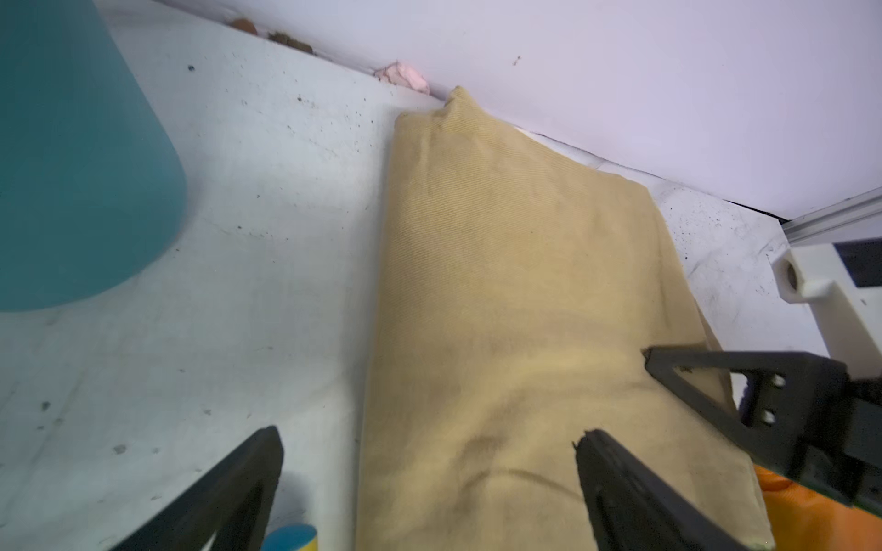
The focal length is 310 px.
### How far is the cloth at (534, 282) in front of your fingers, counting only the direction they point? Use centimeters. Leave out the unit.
11.0

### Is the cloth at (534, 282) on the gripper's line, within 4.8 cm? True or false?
False.

